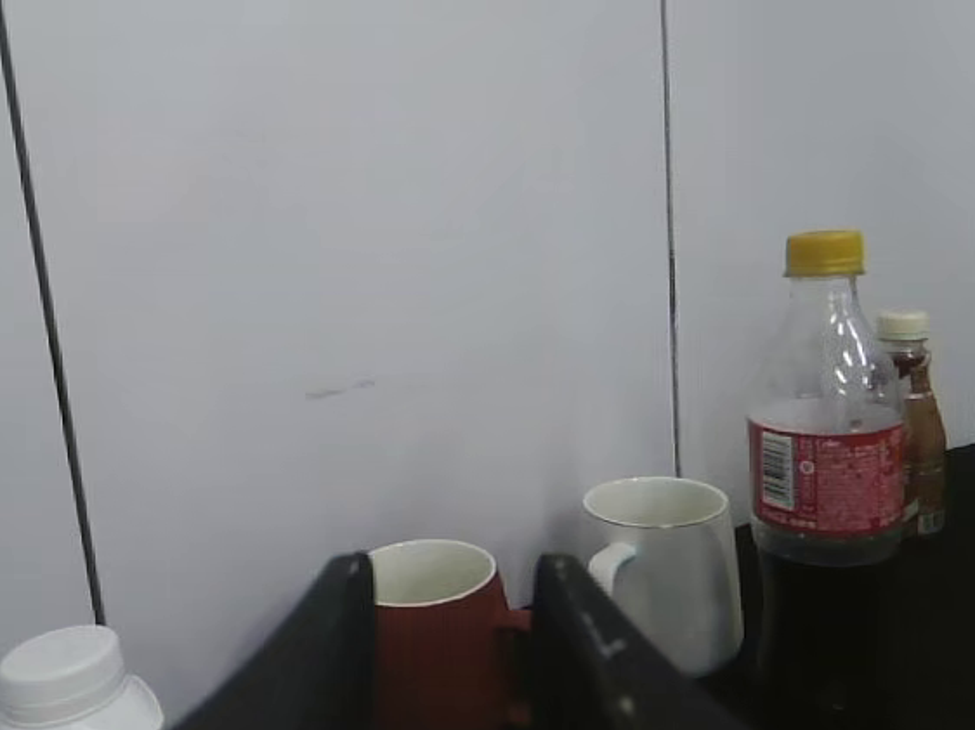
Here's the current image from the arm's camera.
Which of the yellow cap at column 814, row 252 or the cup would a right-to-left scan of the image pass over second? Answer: the cup
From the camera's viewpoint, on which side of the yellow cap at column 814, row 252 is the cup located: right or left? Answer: left
